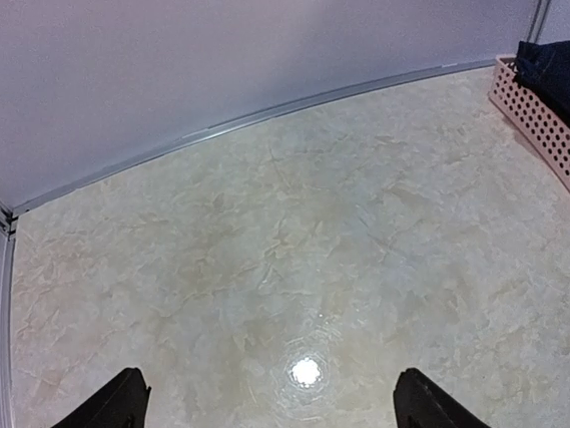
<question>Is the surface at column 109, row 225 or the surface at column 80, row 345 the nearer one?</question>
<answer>the surface at column 80, row 345</answer>
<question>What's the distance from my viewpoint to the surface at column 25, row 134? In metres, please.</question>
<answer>0.392 metres</answer>
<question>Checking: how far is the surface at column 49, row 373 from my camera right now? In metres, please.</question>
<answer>0.304 metres</answer>
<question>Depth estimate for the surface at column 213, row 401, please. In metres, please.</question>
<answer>0.292 metres</answer>
